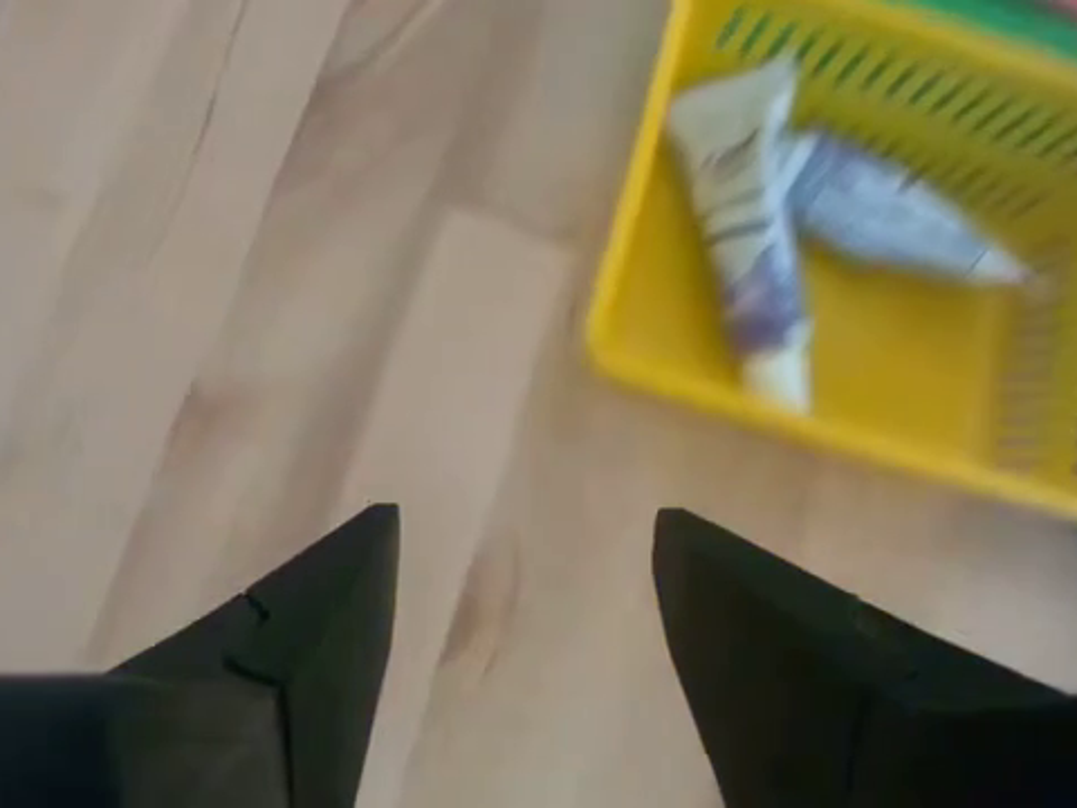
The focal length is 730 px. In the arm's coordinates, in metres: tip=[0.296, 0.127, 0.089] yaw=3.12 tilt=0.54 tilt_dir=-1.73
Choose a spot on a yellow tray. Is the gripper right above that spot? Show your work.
Yellow tray: at (1013, 393)
Going straight down, the gripper lands at: (478, 537)
Offset right in the picture ≈ 0.166 m
Offset up in the picture ≈ 0.044 m
Picture right, in the arm's axes = (cos(yaw), sin(yaw)) = (cos(3.12), sin(3.12)) = (-1.000, 0.022)
Picture up, in the arm's axes = (-sin(yaw), cos(yaw)) = (-0.022, -1.000)
Move = offset right * picture right + offset up * picture up = 0.166 * (-1.000, 0.022) + 0.044 * (-0.022, -1.000) = (-0.167, -0.040) m
Goal = tip + move = (0.296, 0.127) + (-0.167, -0.040) = (0.129, 0.087) m
Distance to move = sqrt((-0.167)^2 + (-0.040)^2) = 0.172 m
Lined up (within 0.02 m)? 0.172 >= 0.02, so no
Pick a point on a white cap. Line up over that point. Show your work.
White cap: at (775, 369)
Going straight down, the gripper lands at: (478, 537)
Offset right in the picture ≈ 0.083 m
Offset up in the picture ≈ 0.047 m
Picture right, in the arm's axes = (cos(yaw), sin(yaw)) = (cos(3.12), sin(3.12)) = (-1.000, 0.022)
Picture up, in the arm's axes = (-sin(yaw), cos(yaw)) = (-0.022, -1.000)
Move = offset right * picture right + offset up * picture up = 0.083 * (-1.000, 0.022) + 0.047 * (-0.022, -1.000) = (-0.084, -0.045) m
Goal = tip + move = (0.296, 0.127) + (-0.084, -0.045) = (0.212, 0.082) m
Distance to move = sqrt((-0.084)^2 + (-0.045)^2) = 0.095 m
Lined up to begin with (within 0.02 m)? 0.095 >= 0.02, so no
